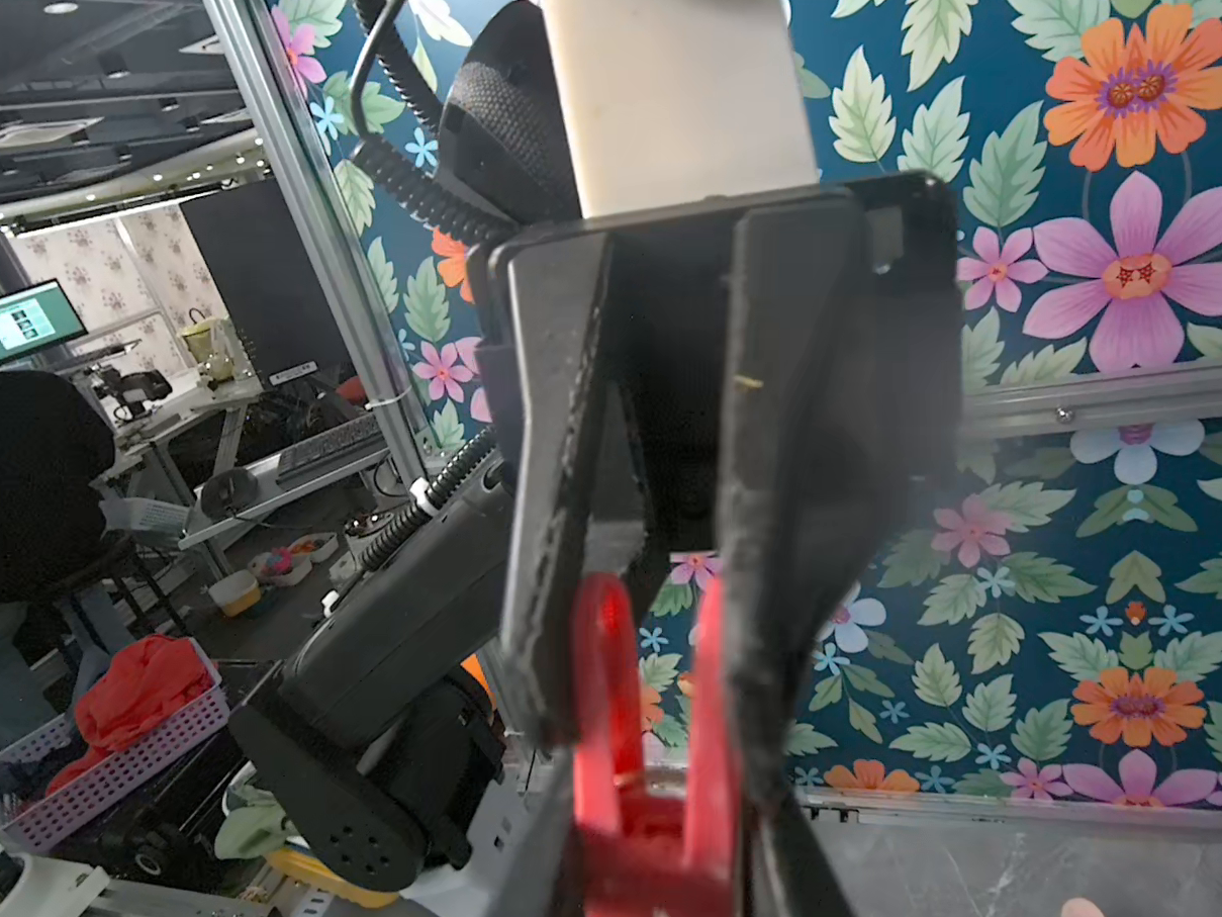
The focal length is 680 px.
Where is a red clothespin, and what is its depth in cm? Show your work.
Location: (661, 853)
Endpoints: (576, 802), (740, 796)
Span in pixels = sqrt((740 - 576)^2 + (802 - 796)^2) = 164 px
Physical span ≈ 1.8 cm
Distance = focal length * physical span / span in pixels = 680 * 1.8 / 164 = 7.5 cm
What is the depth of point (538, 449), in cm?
9.7
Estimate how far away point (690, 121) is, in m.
0.128
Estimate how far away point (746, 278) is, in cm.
10.6
